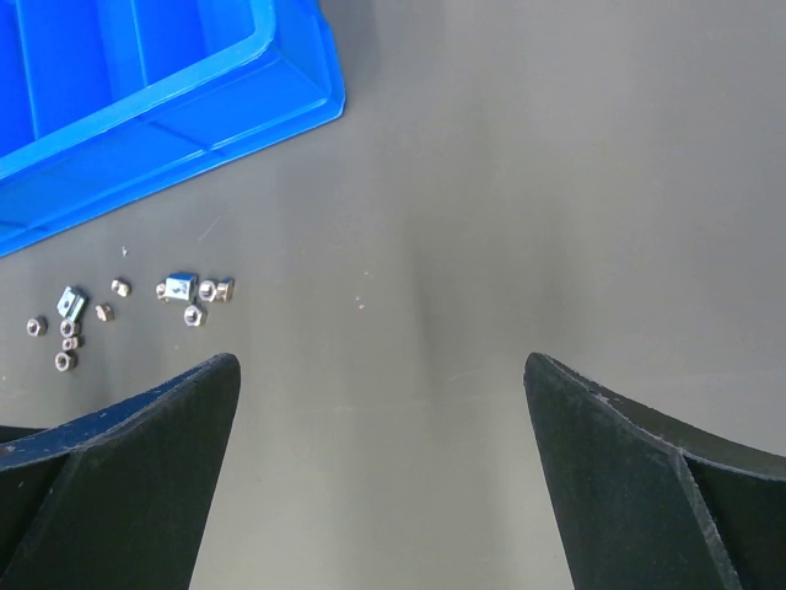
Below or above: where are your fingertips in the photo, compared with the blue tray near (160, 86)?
Below
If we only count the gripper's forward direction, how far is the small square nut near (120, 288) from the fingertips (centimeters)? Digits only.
13.6
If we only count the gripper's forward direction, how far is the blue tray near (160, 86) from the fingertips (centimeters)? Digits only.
13.2
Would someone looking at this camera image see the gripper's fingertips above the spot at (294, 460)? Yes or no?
Yes
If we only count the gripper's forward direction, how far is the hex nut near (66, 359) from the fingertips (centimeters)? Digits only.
10.7
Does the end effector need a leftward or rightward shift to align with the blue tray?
left
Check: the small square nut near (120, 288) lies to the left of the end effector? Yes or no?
Yes
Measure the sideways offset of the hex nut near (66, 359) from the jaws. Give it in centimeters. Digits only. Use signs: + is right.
-23.1
